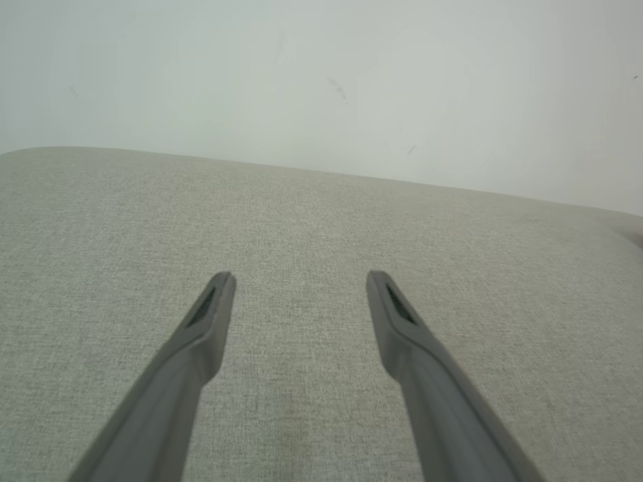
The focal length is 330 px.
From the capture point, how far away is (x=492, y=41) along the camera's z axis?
54.9 cm

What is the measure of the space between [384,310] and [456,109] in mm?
621

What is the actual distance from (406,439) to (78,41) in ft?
2.10

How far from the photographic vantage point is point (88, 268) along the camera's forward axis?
0.21 m

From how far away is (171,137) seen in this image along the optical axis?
21.77 inches

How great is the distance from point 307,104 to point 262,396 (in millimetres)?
499

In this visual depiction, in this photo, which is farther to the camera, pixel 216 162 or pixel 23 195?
pixel 216 162

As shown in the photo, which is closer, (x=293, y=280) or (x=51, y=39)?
(x=293, y=280)

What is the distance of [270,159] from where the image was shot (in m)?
0.60

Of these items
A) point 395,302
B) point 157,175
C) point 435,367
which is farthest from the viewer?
point 157,175

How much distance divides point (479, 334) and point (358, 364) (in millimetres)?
92

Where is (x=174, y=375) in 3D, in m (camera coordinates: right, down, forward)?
(-0.031, 0.028, 0.067)

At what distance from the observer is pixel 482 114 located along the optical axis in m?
0.62

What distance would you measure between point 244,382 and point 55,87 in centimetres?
59.3

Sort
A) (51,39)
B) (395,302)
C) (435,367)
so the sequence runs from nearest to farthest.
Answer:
(435,367)
(395,302)
(51,39)

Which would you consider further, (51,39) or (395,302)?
(51,39)

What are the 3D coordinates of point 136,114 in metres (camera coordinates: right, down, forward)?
(-0.311, -0.215, 0.523)

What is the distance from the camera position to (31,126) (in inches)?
19.96

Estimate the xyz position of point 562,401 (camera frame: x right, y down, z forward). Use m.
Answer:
(0.143, 0.095, 0.206)

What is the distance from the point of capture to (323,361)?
0.623 ft

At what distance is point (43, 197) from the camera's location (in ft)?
0.89

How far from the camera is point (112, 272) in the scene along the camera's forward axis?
210mm

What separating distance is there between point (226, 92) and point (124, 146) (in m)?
0.21
